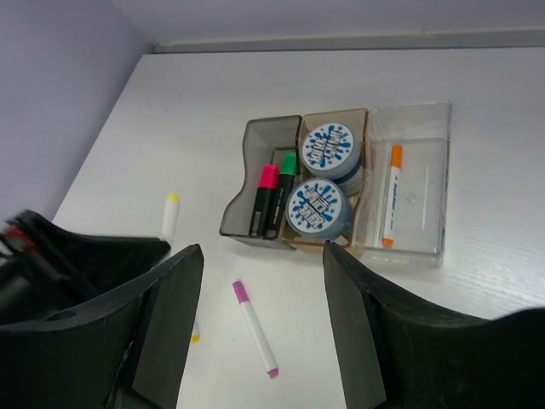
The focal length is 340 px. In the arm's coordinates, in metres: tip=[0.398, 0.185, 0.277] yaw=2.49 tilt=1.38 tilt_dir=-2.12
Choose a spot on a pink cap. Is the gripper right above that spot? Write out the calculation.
Pink cap: pixel (269, 174)
Where the gripper would land: (379, 325)
Error right in the image ≈ -0.112 m
Error up in the image ≈ 0.199 m
Image right, in the arm's axes = (cos(yaw), sin(yaw)) = (cos(2.49), sin(2.49)) = (-0.795, 0.606)
Image up, in the arm's axes = (-sin(yaw), cos(yaw)) = (-0.606, -0.795)
Move = error right × image right + error up × image up = -0.112 × (-0.795, 0.606) + 0.199 × (-0.606, -0.795) = (-0.032, -0.226) m
New position = tip + move = (0.398, 0.185) + (-0.032, -0.226) = (0.366, -0.041) m
Length of the move = √((-0.032)² + (-0.226)²) = 0.228 m
Lined up (within 0.02 m)? 0.228 ≥ 0.02, so no
